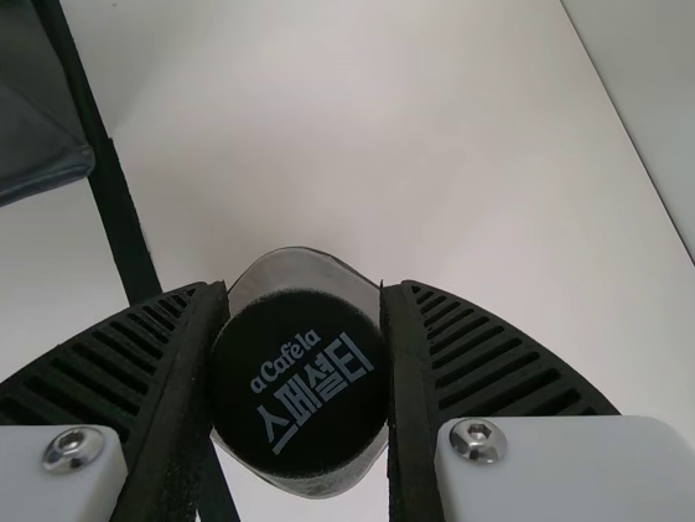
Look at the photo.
Seen from the camera, the surface at (89, 108) lies at a depth of 27.9 centimetres.
Along the camera's viewing axis, the surface at (460, 439) is 6.3 centimetres out.
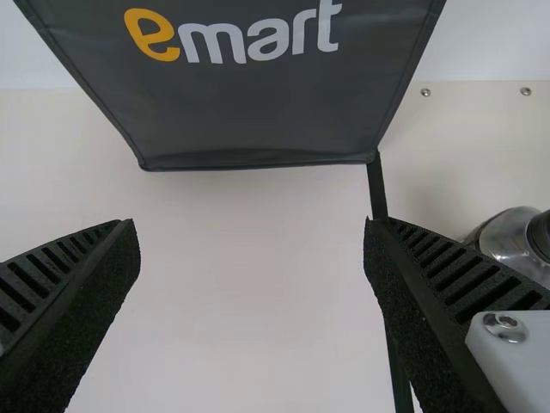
Seen from the camera, the surface at (416, 181) lies at a depth of 41.6 centimetres.
Along the camera's viewing axis, the surface at (303, 330) is 35.2 centimetres out.
